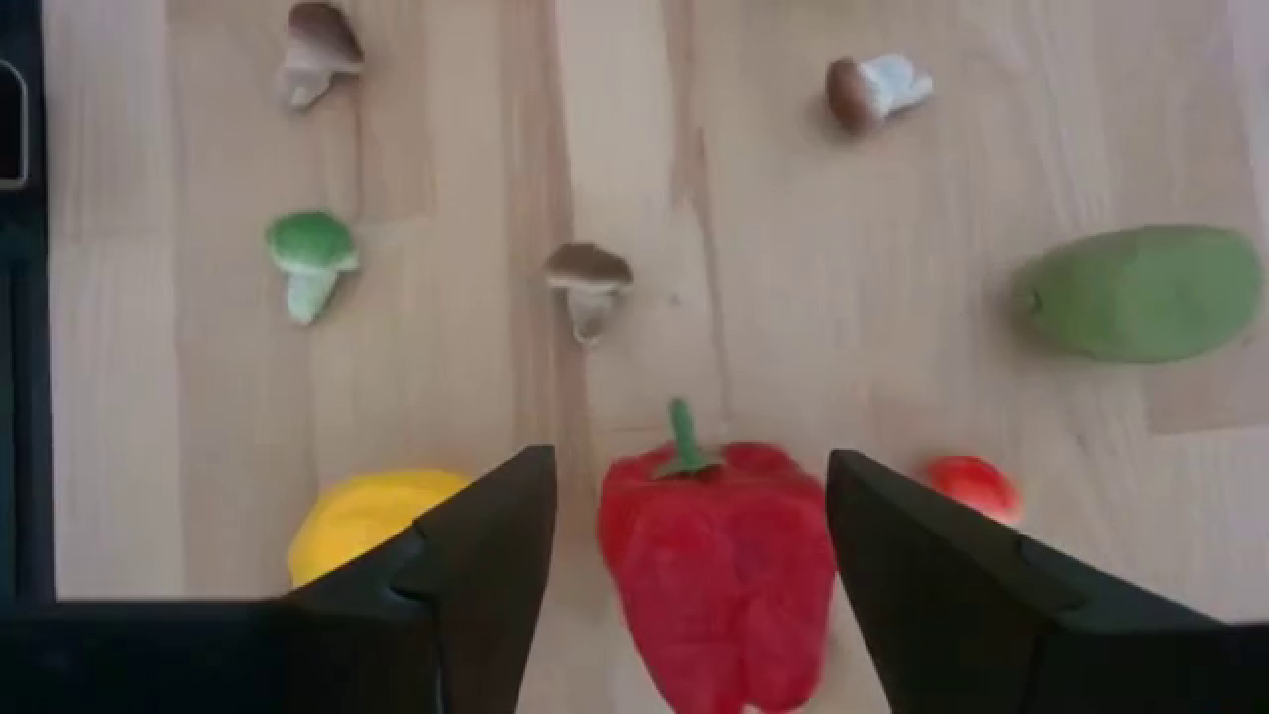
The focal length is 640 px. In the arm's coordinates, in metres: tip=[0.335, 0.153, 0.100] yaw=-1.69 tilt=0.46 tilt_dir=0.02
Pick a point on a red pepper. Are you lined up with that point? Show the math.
Red pepper: pixel (716, 566)
Where the gripper would land: (696, 451)
Error right in the image ~ 0.004 m
Error up in the image ~ -0.026 m
Image right, in the arm's axes = (cos(yaw), sin(yaw)) = (cos(-1.69), sin(-1.69)) = (-0.119, -0.993)
Image up, in the arm's axes = (-sin(yaw), cos(yaw)) = (0.993, -0.119)
Move = error right * image right + error up * image up = 0.004 * (-0.119, -0.993) + (-0.026) * (0.993, -0.119) = (-0.026, -0.001) m
Target = tip + move = (0.335, 0.153) + (-0.026, -0.001) = (0.309, 0.152) m
Distance to move = sqrt((-0.026)**2 + (-0.001)**2) = 0.026 m
Lined up (within 0.02 m)? 0.026 >= 0.02, so no
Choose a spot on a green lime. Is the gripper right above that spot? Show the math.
Green lime: pixel (1141, 292)
Where the gripper would land: (696, 451)
Error right in the image ~ 0.127 m
Error up in the image ~ 0.044 m
Image right, in the arm's axes = (cos(yaw), sin(yaw)) = (cos(-1.69), sin(-1.69)) = (-0.119, -0.993)
Image up, in the arm's axes = (-sin(yaw), cos(yaw)) = (0.993, -0.119)
Move = error right * image right + error up * image up = 0.127 * (-0.119, -0.993) + 0.044 * (0.993, -0.119) = (0.029, -0.131) m
Target = tip + move = (0.335, 0.153) + (0.029, -0.131) = (0.364, 0.022) m
Distance to move = sqrt(0.029**2 + (-0.131)**2) = 0.134 m
Lined up (within 0.02 m)? 0.134 >= 0.02, so no
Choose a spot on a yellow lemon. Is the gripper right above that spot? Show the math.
Yellow lemon: pixel (367, 520)
Where the gripper would land: (696, 451)
Error right in the image ~ -0.090 m
Error up in the image ~ -0.020 m
Image right, in the arm's axes = (cos(yaw), sin(yaw)) = (cos(-1.69), sin(-1.69)) = (-0.119, -0.993)
Image up, in the arm's axes = (-sin(yaw), cos(yaw)) = (0.993, -0.119)
Move = error right * image right + error up * image up = -0.090 * (-0.119, -0.993) + (-0.020) * (0.993, -0.119) = (-0.009, 0.092) m
Target = tip + move = (0.335, 0.153) + (-0.009, 0.092) = (0.326, 0.245) m
Distance to move = sqrt((-0.009)**2 + 0.092**2) = 0.092 m
Lined up (within 0.02 m)? 0.092 >= 0.02, so no
